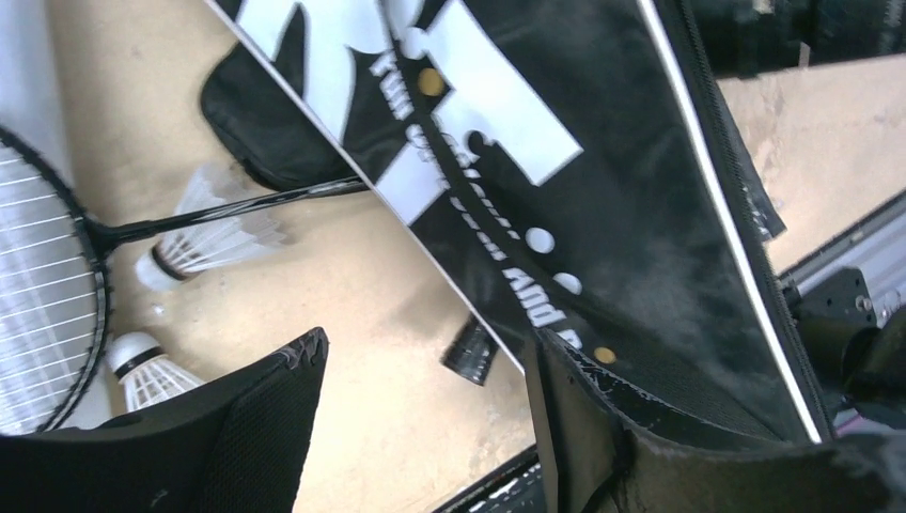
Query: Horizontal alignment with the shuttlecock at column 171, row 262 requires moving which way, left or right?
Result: left
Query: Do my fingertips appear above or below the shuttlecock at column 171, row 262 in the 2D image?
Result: below
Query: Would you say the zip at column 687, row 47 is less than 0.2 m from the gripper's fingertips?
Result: yes
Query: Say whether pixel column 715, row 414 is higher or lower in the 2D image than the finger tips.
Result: lower
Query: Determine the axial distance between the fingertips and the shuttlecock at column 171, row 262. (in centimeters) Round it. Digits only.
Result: 9
